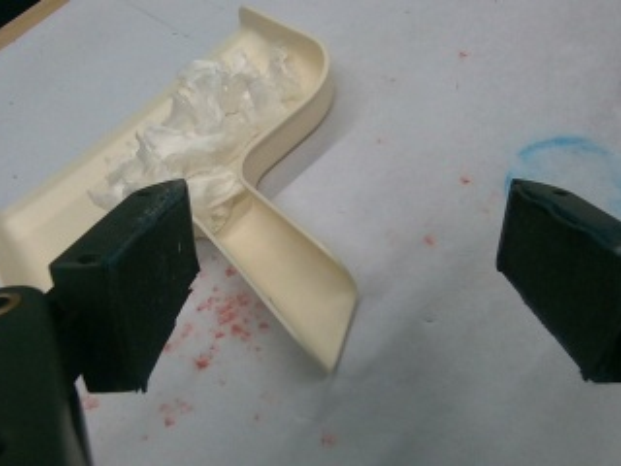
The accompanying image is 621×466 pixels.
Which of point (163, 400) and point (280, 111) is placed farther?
point (280, 111)

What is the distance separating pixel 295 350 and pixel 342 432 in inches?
1.20

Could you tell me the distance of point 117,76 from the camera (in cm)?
26.7

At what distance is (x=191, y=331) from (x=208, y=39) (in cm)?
18.5

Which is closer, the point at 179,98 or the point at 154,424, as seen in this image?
the point at 154,424

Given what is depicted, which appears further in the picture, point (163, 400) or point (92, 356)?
point (163, 400)

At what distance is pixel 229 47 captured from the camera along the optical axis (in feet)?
0.815

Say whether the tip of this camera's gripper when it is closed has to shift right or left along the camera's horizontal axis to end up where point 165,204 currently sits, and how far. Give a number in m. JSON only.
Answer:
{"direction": "left", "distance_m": 0.040}

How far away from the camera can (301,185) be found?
181 mm

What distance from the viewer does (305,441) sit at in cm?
13.0

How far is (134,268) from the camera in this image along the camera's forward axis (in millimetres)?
78

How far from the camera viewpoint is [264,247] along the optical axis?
0.170 meters

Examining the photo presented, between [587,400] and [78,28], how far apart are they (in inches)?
14.92

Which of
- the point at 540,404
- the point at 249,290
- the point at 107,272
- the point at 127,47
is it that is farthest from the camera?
the point at 127,47

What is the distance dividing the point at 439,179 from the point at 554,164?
0.042 m

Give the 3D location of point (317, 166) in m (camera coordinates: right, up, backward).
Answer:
(0.003, 0.029, -0.184)

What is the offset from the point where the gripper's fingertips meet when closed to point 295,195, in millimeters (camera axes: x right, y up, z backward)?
(-15, 11, -72)

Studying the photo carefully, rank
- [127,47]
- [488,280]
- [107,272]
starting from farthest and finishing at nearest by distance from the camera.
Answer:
[127,47] → [488,280] → [107,272]

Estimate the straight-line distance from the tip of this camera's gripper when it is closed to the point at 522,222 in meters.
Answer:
0.042

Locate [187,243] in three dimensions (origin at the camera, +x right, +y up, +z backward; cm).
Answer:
(-2.9, -0.3, -10.2)

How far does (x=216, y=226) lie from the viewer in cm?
18.1

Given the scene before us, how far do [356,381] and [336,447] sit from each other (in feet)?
0.066

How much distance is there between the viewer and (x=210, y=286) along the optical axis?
0.168m

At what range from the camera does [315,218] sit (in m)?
0.171

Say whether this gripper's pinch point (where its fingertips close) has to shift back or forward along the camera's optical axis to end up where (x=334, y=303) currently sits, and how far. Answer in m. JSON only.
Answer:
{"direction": "forward", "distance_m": 0.042}

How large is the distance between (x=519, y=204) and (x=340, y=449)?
0.287ft

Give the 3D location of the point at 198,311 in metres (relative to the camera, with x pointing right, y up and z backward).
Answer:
(-0.043, -0.030, -0.164)
